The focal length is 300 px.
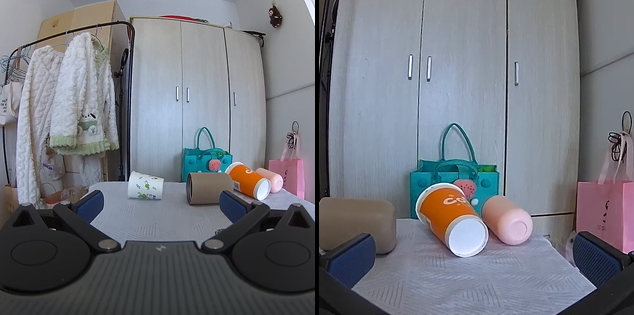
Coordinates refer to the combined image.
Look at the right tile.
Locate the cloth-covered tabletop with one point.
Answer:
(428, 286)

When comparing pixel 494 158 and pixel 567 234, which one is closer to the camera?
pixel 494 158

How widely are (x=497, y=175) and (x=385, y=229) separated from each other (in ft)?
2.223

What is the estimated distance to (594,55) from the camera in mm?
1225

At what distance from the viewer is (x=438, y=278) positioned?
0.344m

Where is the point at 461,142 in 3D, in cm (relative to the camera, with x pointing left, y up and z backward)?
(5.7, 5.6, -119.3)

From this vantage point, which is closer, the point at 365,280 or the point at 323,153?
the point at 365,280

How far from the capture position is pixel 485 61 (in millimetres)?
1202

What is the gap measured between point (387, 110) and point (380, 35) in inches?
11.92

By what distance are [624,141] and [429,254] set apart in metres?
0.807

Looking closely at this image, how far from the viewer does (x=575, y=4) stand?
50.16 inches

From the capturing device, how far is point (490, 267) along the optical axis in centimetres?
38.1

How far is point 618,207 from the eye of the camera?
891 millimetres

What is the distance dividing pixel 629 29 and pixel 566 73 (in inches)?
15.44

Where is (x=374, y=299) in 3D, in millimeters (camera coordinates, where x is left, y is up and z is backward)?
(105, -144, -278)

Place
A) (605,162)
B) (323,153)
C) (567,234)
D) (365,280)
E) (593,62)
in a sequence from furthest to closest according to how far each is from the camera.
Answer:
1. (567,234)
2. (593,62)
3. (323,153)
4. (605,162)
5. (365,280)

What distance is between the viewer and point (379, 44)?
1103mm

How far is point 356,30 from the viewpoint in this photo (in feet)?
3.530
